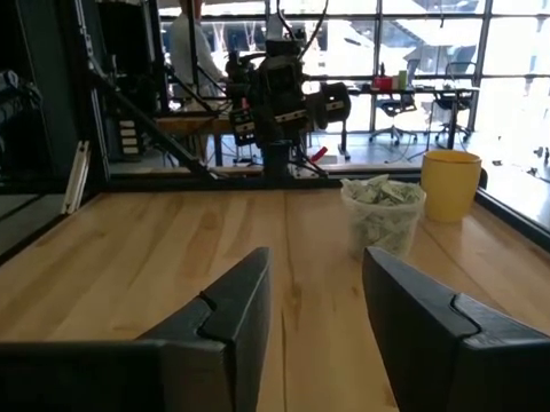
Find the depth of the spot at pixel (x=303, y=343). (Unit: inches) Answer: about 13.4 in
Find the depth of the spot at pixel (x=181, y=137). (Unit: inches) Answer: about 69.3 in
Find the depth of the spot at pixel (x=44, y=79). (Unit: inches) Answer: about 108.0 in
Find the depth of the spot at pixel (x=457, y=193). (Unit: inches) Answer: about 21.8 in
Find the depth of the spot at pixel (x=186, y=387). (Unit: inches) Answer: about 1.5 in
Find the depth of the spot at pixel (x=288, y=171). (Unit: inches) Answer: about 30.4 in
